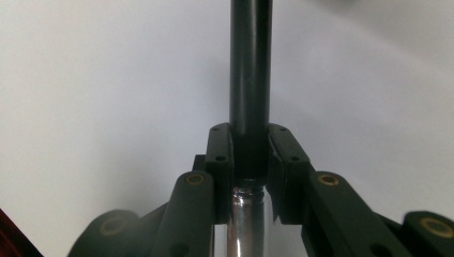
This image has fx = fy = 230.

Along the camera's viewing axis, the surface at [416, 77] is 0.146 m out.
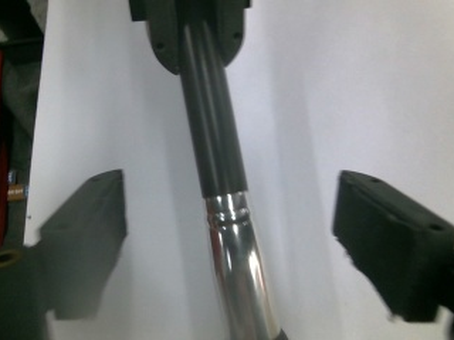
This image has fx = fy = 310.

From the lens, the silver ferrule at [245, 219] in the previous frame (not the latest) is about 0.084 m away.
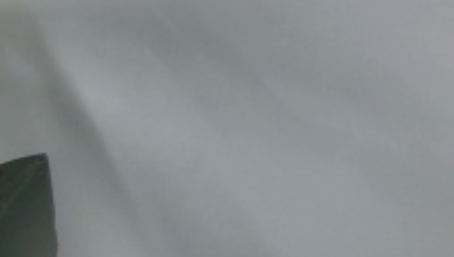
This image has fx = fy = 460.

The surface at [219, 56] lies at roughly 0.321 m from the camera.
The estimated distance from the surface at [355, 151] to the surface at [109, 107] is 0.148 m.
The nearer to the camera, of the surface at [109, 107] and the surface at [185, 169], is the surface at [185, 169].
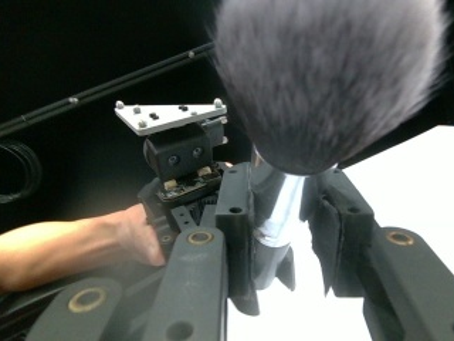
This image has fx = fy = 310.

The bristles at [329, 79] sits 0.053 m from the camera.
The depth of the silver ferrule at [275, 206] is 0.088 m.
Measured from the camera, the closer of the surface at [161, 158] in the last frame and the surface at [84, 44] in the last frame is the surface at [161, 158] in the last frame.
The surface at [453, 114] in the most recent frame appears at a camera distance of 1.057 m.
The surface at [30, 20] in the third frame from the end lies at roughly 0.395 m from the camera.
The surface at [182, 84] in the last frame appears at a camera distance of 1.129 m.
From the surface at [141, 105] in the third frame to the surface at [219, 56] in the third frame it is 0.070 m.
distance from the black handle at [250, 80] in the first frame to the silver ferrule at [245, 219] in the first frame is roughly 0.049 m
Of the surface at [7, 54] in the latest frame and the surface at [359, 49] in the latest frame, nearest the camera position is the surface at [359, 49] in the latest frame.
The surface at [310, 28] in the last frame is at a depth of 0.050 m.
